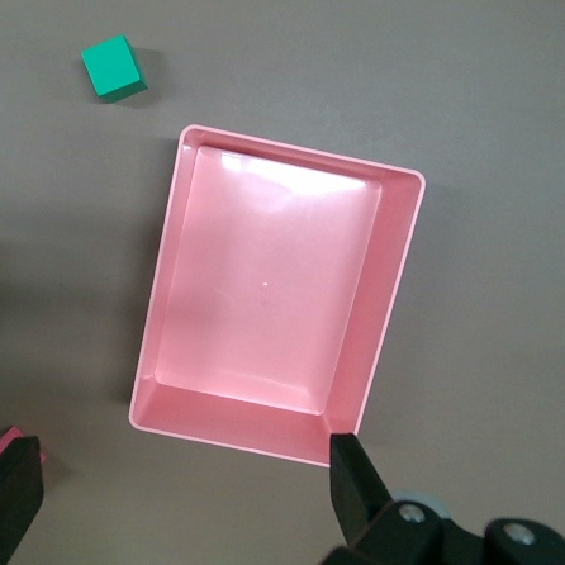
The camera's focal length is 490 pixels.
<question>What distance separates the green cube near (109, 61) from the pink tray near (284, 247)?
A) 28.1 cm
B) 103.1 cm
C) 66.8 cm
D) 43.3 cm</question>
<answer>A) 28.1 cm</answer>
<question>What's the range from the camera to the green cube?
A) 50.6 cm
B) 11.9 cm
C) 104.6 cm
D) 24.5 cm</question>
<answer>A) 50.6 cm</answer>
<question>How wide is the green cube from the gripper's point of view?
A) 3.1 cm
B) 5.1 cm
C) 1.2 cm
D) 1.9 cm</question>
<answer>B) 5.1 cm</answer>
